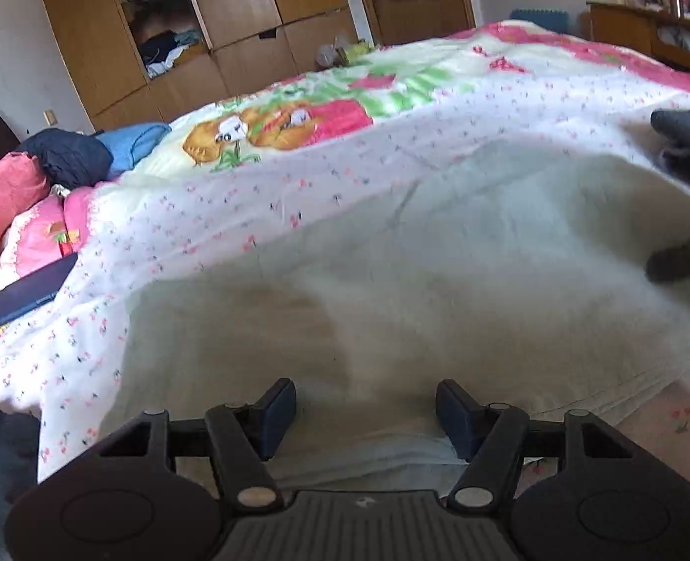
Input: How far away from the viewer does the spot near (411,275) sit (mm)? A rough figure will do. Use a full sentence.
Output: From where the picture was taken, the spot near (411,275) is about 208 millimeters away.
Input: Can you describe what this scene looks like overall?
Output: It's a bedroom seen from just above a bed, with a plain greyish-green cloth spread over a white sheet with small printed motifs. A colourful cartoon-print cover lies further back, with pink, blue and dark fabric items piled on the left. Wooden cabinets stand against the far wall, and a black gripper shows along the bottom edge.
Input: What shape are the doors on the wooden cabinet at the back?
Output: Rectangular
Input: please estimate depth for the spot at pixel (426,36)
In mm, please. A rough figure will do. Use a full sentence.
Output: From where the picture was taken, the spot at pixel (426,36) is about 2418 millimeters away.
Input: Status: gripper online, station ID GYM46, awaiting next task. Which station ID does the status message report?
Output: GYM46
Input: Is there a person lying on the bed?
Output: No, nobody is.
